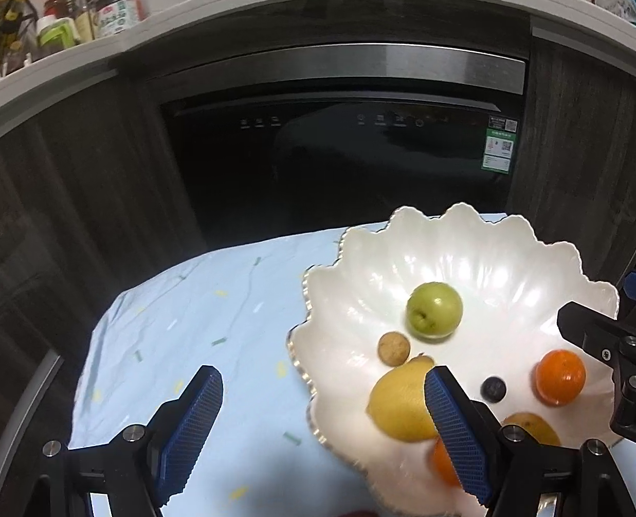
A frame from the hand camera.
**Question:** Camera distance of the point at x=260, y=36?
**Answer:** Somewhere near 36.8cm.

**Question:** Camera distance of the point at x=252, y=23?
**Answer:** Somewhere near 35.4cm.

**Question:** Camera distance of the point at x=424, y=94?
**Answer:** Somewhere near 37.2cm.

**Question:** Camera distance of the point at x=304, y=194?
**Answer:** Somewhere near 53.8cm.

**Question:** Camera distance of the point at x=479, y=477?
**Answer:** Somewhere near 5.8cm.

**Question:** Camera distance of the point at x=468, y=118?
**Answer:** Somewhere near 36.9cm.

